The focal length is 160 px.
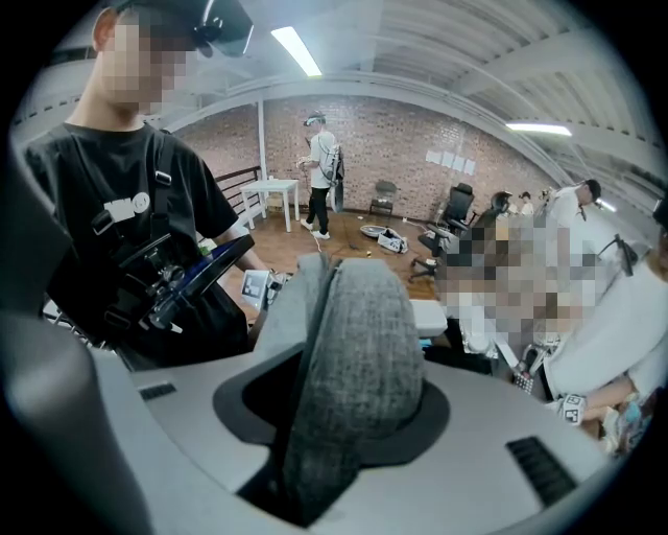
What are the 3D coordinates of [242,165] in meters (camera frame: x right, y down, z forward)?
(-1.935, -2.138, 2.859)

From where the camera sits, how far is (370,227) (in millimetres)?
2628

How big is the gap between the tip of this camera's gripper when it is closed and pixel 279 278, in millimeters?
280

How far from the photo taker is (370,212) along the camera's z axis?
3.083 metres

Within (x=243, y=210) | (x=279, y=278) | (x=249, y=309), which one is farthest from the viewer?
(x=243, y=210)

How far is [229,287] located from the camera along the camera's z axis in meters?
1.551

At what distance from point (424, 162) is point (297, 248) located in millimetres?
2816

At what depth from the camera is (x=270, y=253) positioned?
2.029 meters

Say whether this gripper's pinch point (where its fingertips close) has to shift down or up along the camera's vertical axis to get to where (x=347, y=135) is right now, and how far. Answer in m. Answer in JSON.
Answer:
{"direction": "up", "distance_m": 2.353}

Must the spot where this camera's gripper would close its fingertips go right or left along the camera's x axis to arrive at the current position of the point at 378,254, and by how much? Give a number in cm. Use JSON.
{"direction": "right", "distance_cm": 66.1}

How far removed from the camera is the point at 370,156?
2547mm

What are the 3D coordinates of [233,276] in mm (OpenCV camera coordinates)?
(-1149, 151, 1676)

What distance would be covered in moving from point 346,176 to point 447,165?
203.0 cm

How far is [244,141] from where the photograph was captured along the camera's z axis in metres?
2.551

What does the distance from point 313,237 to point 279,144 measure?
208.9 centimetres

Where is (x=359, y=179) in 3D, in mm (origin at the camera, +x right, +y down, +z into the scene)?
(548, -1640, 2833)

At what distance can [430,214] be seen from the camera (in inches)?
119.58

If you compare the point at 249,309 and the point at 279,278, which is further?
the point at 249,309

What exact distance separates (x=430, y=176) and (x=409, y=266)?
6.785 ft

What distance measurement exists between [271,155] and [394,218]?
2.847m

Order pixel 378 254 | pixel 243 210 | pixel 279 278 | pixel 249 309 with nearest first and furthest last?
pixel 279 278 < pixel 249 309 < pixel 378 254 < pixel 243 210

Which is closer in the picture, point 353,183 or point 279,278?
point 279,278

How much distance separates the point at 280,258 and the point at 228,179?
1889mm

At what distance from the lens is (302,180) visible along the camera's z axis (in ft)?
9.765

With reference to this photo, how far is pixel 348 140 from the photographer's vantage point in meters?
2.422

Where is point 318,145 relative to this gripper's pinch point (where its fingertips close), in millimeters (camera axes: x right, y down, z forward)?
(-135, -1393, 1445)
